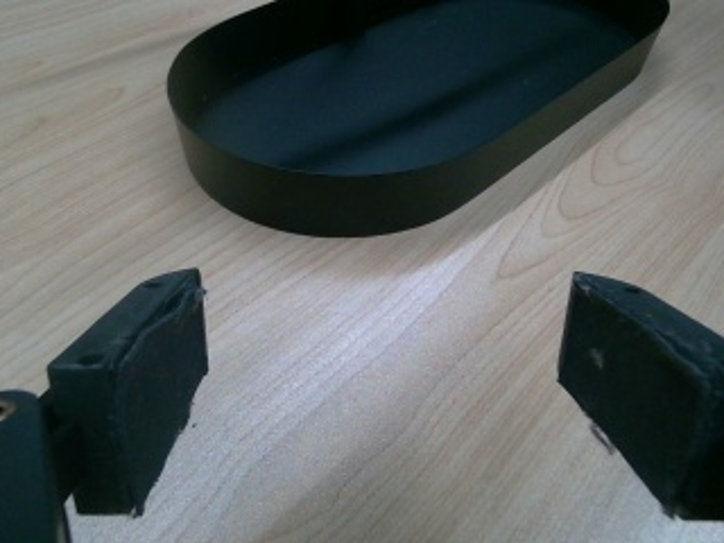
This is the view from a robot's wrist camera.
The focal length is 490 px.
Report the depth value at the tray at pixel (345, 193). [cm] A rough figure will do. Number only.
18
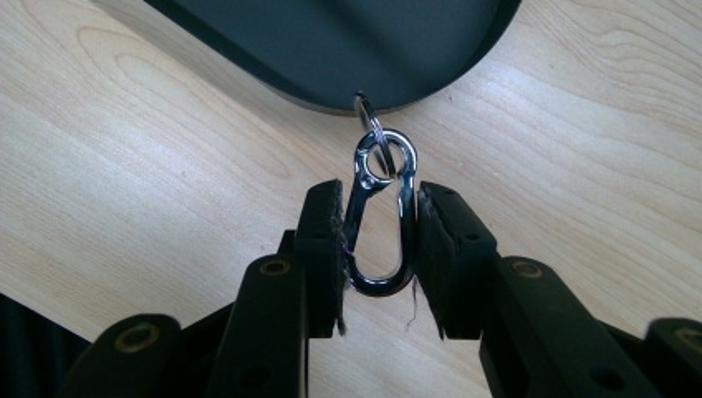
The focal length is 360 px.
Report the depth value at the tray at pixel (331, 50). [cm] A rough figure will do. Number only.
18
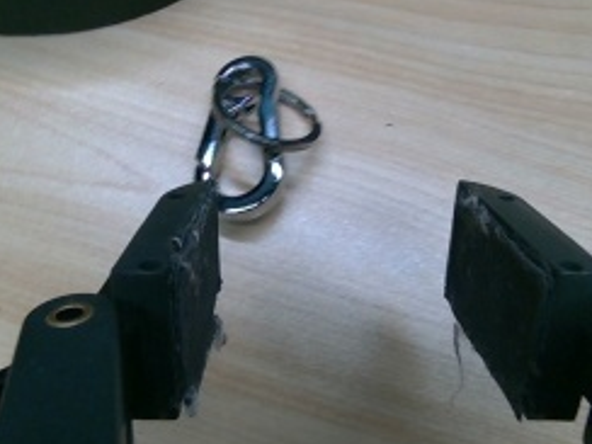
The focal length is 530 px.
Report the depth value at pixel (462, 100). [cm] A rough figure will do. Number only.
15
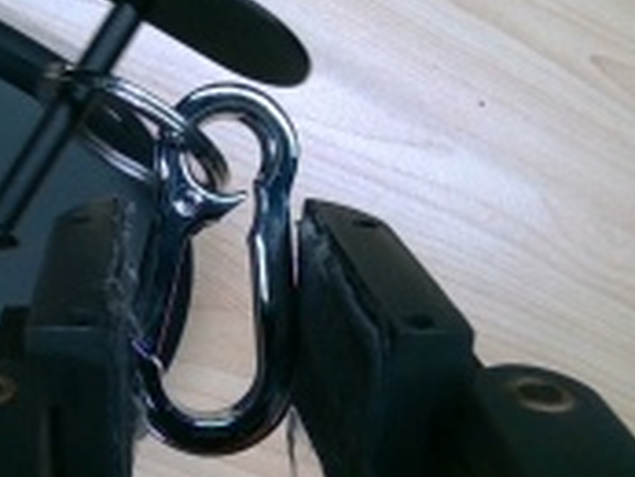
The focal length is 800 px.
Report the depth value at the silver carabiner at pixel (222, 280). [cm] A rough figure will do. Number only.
30
